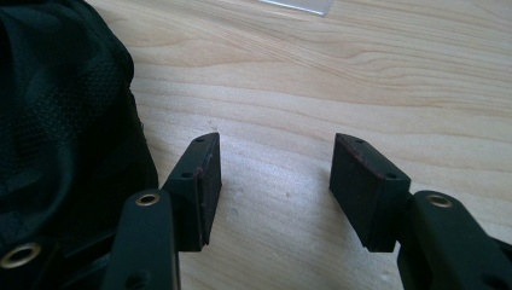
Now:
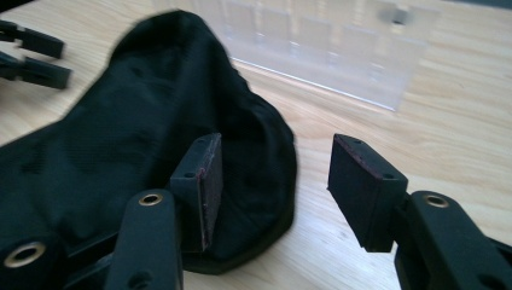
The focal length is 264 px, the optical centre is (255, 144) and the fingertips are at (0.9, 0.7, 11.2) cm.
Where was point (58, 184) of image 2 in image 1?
out of view
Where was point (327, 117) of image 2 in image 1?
[226, 34]
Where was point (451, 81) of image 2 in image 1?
out of view
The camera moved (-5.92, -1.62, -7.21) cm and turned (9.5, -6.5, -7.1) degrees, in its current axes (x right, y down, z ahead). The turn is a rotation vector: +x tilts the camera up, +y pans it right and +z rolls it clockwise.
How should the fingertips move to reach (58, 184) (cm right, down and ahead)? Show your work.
Same point in image 1: out of view, so can't triangulate
Depth ≈ 14.9 cm
Right of the camera ≈ -11.3 cm
Down from the camera ≈ 2.3 cm
Offset = (right, down, depth) - fingertips = (-11.3, 2.3, 14.9) - (0.9, 0.7, 11.2) = (-12.2, 1.6, 3.7) cm
Would closing now pinch that exact spot? no
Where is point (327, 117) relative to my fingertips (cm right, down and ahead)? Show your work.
Same point in image 1: (226, 34)
Lens distortion: small
Without the rotation = (226, 34) rotated by (-9.5, 6.5, 7.1) degrees = (267, 82)
Parallax in x = 267 - 327 = -60 px
Pixels from centre = 267 - 255 = 12 px
Depth = (focal length * move right - pixels from centre * move ahead) / parallax = (264 * (-5.92) - 12 * (-7.21)) / (-60) = (-1562.88 - (-86.52)) / (-60) = -1476.36 / (-60) = 24.6 cm
Right of the camera = (x - centre x) * depth / focal length = (327 - 255) * 24.6 / 264 = 6.7 cm
Down from the camera = (y - centre y) * depth / focal length = (117 - 144) * 24.6 / 264 = -2.5 cm
Offset = (right, down, depth) - fingertips = (6.7, -2.5, 24.6) - (0.9, 0.7, 11.2) = (5.8, -3.2, 13.4) cm
Would closing now pinch that exact spot? no
